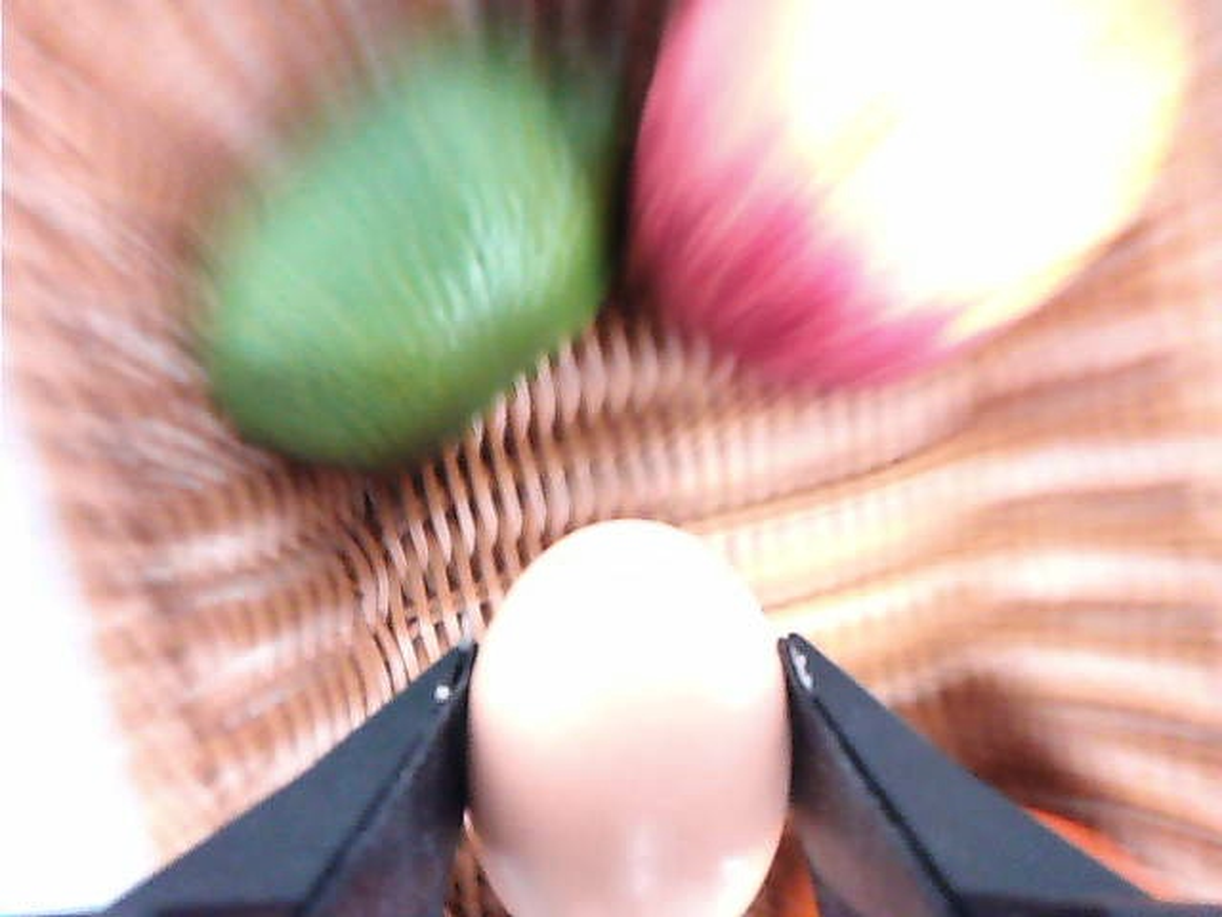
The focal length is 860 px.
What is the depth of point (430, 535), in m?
0.191
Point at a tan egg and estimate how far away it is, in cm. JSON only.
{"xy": [625, 719], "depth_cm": 9.5}
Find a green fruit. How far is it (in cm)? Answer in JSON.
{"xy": [401, 258], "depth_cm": 13.4}
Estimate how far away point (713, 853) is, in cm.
9.8
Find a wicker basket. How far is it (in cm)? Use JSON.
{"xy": [571, 478], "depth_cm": 19.1}
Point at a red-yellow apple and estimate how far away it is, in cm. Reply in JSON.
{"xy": [919, 172], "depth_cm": 12.1}
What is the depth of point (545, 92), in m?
0.147
